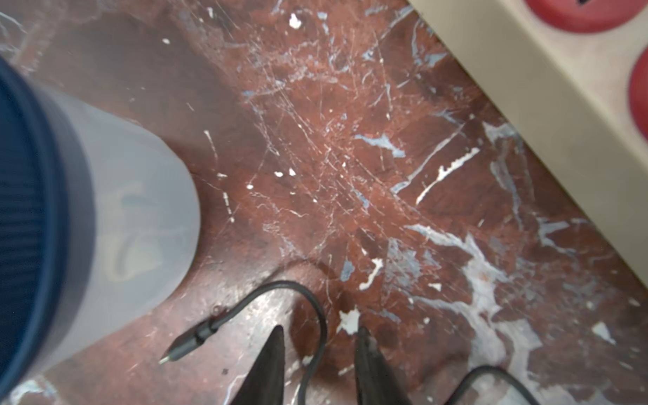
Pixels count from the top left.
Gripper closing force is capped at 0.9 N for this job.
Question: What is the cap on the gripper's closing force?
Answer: The closing force is capped at 0.9 N.

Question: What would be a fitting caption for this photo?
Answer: Gripper above a cable on a marbled surface

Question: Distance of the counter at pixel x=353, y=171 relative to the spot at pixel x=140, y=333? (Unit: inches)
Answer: 4.9

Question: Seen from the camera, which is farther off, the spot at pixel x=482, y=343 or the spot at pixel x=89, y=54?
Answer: spot at pixel x=89, y=54

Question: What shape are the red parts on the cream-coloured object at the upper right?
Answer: They appear to be round.

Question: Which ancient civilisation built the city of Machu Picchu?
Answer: The Inca

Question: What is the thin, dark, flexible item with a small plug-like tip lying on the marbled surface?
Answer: It is a cable with a connector on its end.

